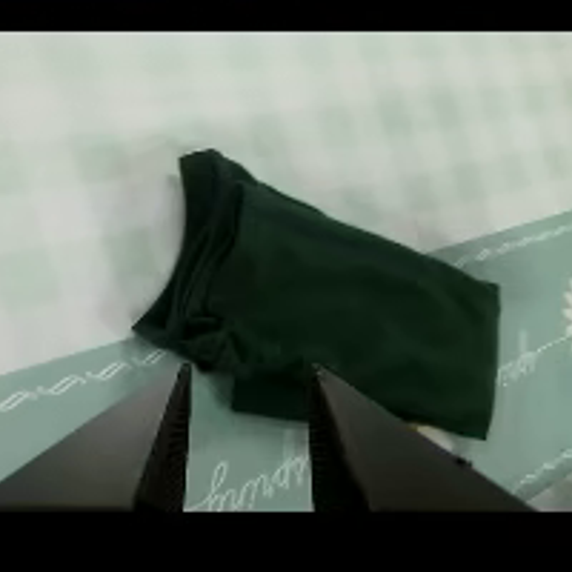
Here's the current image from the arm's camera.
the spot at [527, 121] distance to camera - 79.0 cm.
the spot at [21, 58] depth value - 47.9 cm.
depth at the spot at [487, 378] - 65.7 cm.
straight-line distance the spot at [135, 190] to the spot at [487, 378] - 37.2 cm.
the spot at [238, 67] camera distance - 58.2 cm.
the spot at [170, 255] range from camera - 51.4 cm.
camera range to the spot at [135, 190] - 50.9 cm.
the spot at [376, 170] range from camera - 64.8 cm.
